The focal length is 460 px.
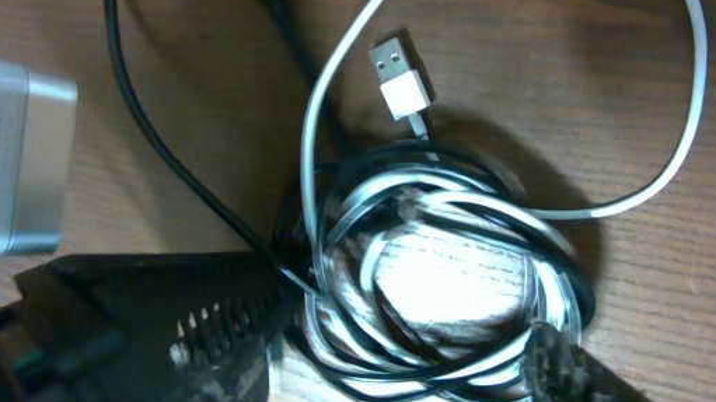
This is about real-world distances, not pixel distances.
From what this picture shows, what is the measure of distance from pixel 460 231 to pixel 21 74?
12.9 cm

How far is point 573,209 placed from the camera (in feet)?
0.497

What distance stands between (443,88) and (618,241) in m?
0.080

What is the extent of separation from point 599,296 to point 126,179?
209 mm

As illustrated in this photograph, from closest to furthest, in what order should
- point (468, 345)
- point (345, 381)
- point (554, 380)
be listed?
point (554, 380), point (468, 345), point (345, 381)

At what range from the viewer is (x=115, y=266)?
14.9 centimetres

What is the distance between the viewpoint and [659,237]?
5.67 inches

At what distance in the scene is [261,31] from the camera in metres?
0.176

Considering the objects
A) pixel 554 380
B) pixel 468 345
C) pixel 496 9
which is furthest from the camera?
pixel 468 345

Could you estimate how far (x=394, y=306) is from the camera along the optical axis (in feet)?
0.604

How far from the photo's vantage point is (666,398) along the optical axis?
0.157 m

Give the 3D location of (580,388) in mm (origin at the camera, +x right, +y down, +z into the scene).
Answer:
(35, 29, 68)

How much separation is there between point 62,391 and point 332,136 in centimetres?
11.4

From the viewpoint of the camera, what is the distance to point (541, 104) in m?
0.147

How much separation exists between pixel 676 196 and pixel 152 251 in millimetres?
221

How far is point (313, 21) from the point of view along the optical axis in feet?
0.549

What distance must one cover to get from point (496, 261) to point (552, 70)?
6.9 cm

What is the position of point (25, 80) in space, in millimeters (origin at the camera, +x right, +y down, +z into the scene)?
(-73, -27, 105)

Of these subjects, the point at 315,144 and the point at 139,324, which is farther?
the point at 315,144

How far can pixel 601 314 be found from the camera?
15.7cm

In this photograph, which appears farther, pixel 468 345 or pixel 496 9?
pixel 468 345

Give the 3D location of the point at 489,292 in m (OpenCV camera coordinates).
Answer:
(0.050, 0.035, 0.169)
